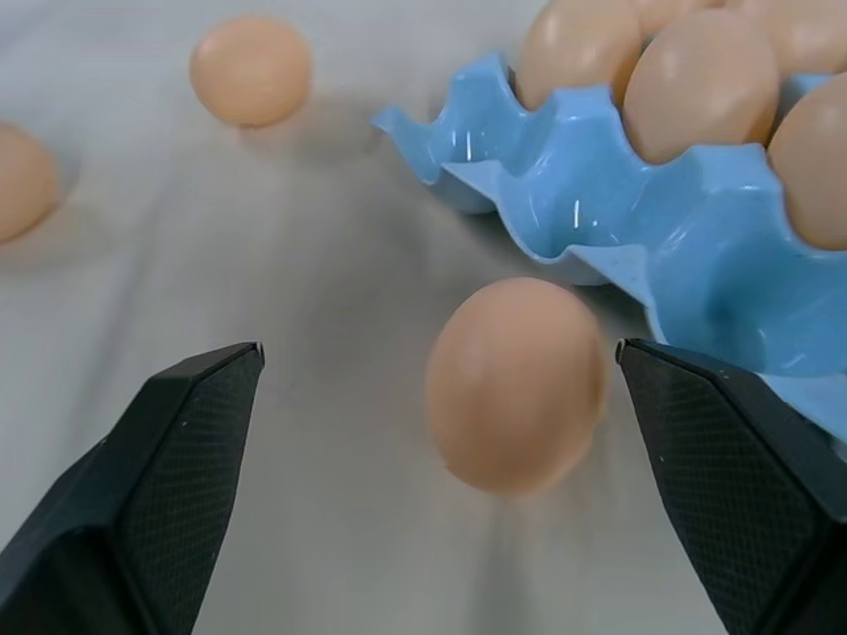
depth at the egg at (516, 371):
3.9 inches.
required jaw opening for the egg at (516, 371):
1.4 inches.
